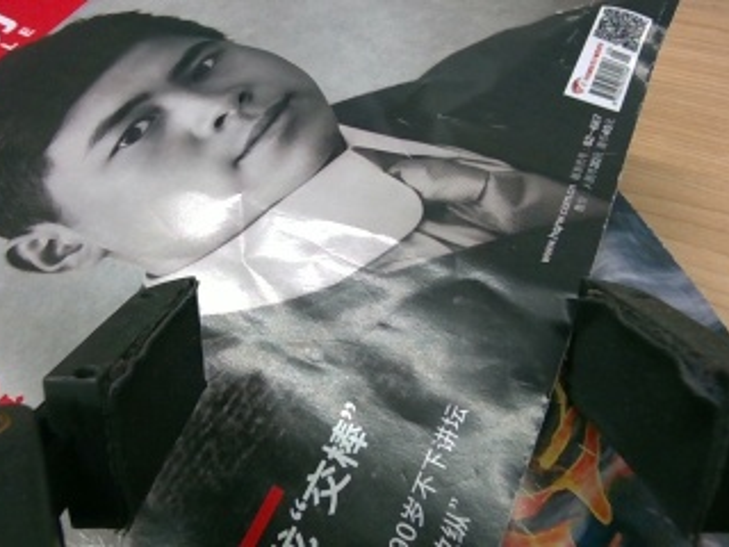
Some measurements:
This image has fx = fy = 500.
Q1. depth from camera for the spot at (331, 158)
A1. 13.1 cm

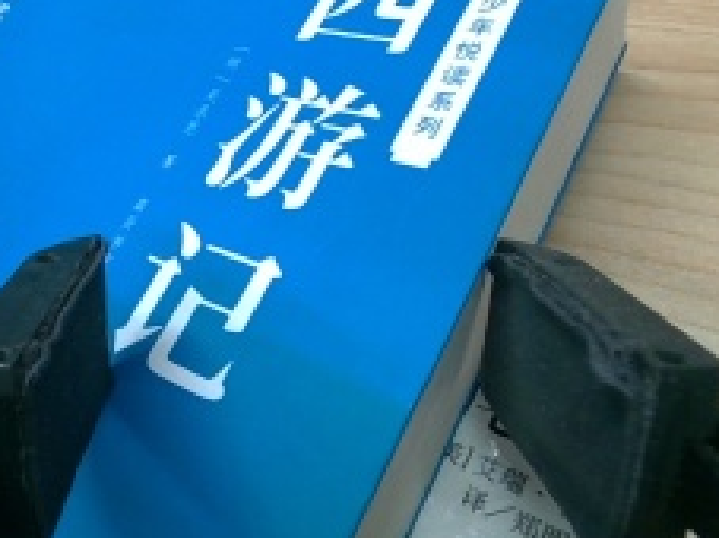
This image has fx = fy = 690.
Q2. depth from camera for the spot at (419, 412)
A2. 8.3 cm

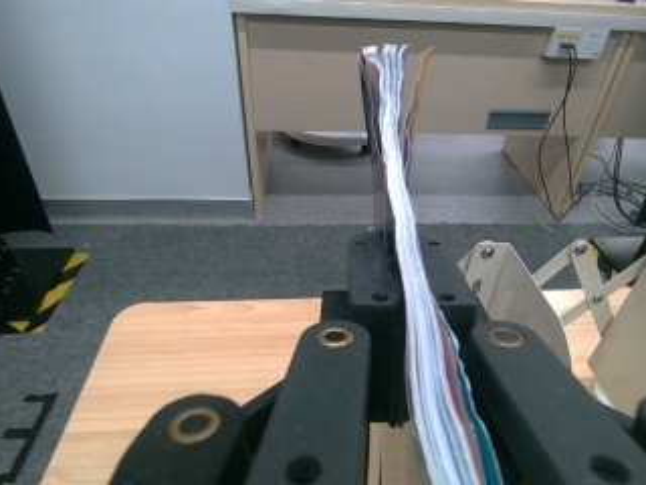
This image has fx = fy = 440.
Q3. depth from camera for the spot at (65, 342)
A3. 120.9 cm

